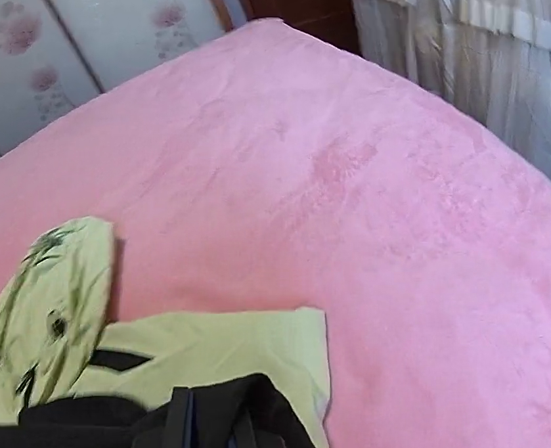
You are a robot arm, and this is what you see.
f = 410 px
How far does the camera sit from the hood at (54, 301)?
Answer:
Approx. 0.428 m
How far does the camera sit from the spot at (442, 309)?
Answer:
Approx. 0.314 m
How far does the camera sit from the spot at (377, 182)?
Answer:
Approx. 0.458 m
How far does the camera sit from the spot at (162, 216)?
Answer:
Approx. 0.545 m
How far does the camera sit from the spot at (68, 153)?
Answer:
Approx. 0.940 m
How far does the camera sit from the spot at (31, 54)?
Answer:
Approx. 1.640 m
